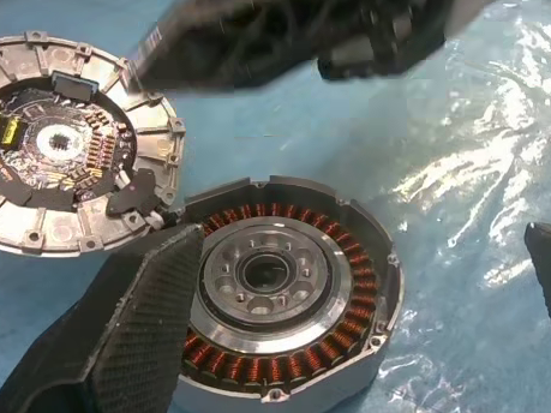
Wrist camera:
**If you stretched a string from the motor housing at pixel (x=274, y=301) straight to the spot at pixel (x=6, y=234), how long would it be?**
3.4 in.

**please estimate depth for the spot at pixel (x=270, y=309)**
6.2 in.

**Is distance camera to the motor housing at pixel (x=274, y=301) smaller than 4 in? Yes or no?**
No.

